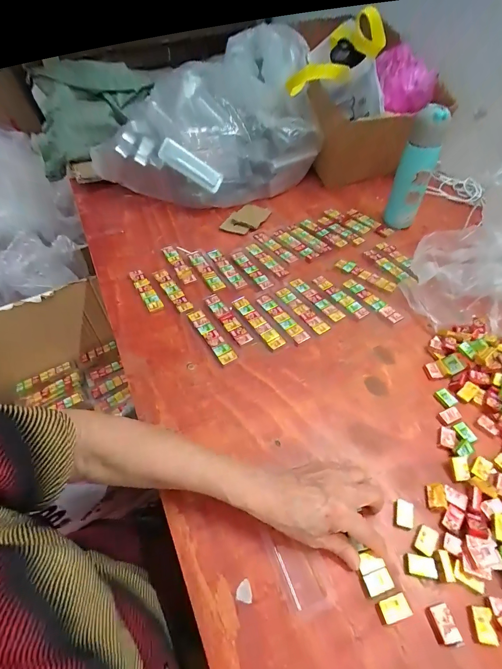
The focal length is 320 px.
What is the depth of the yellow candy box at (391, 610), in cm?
29.6
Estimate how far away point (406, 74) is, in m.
0.722
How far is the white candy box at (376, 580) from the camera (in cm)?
30.9
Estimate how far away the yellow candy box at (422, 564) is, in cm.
31.7
